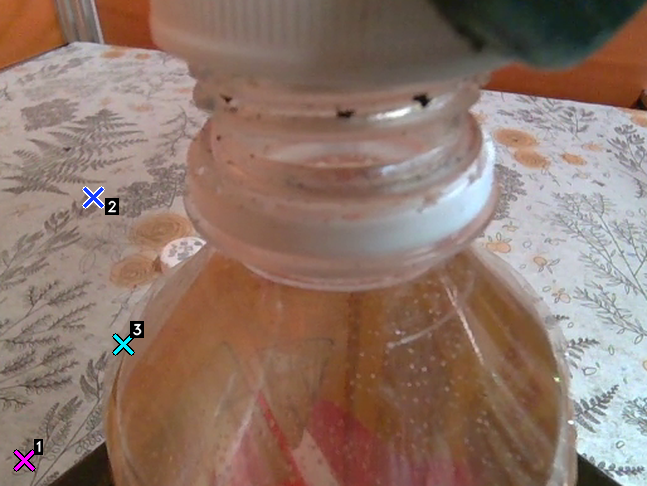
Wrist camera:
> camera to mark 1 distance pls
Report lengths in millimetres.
194 mm
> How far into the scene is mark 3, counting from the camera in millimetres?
243 mm
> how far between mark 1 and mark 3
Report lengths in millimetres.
65 mm
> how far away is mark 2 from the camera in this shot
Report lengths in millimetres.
350 mm
